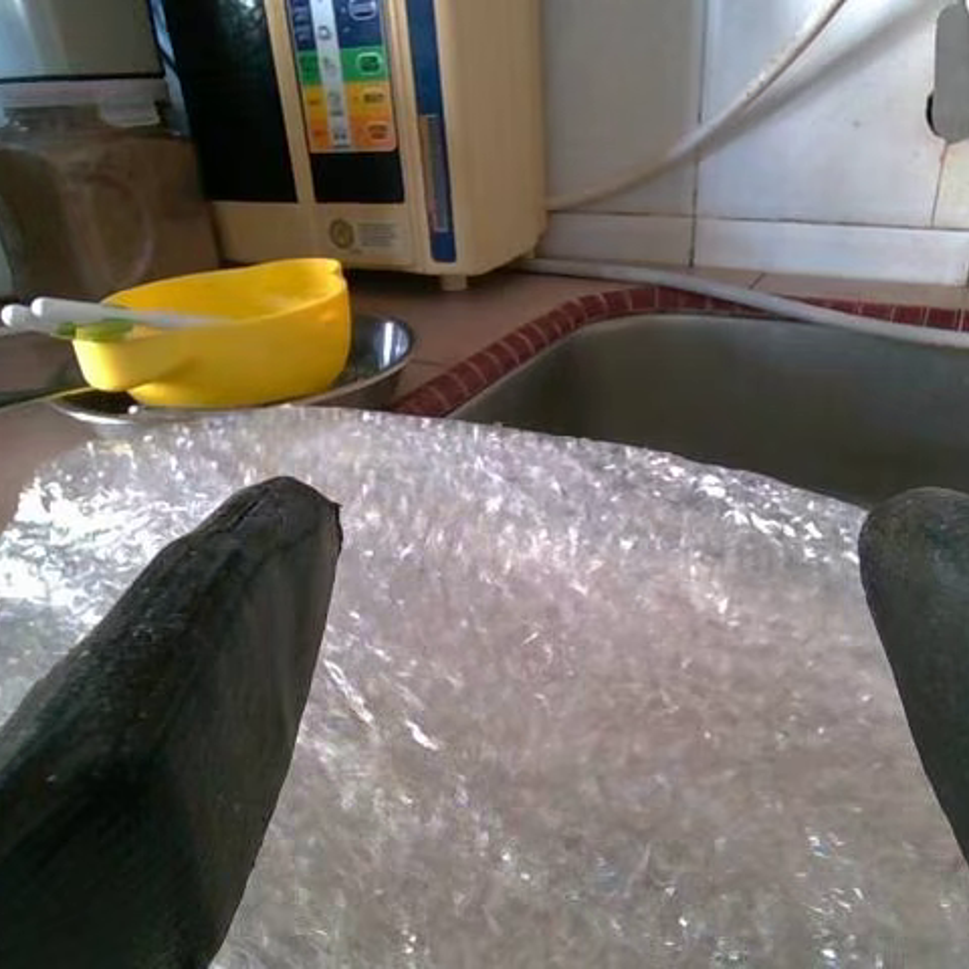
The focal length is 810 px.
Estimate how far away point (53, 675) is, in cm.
6.3
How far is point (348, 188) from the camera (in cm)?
53.4
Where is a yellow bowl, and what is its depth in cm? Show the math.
Location: (281, 348)
Opposite edges: (79, 361), (350, 320)
Size in the image = sqrt((350 - 79)**2 + (361 - 320)**2) = 274 px
Actual size ~ 10.8 cm
Distance = focal length * actual size / size in the image = 810 * 10.8 / 274 = 31.9 cm
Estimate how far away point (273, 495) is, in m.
0.090
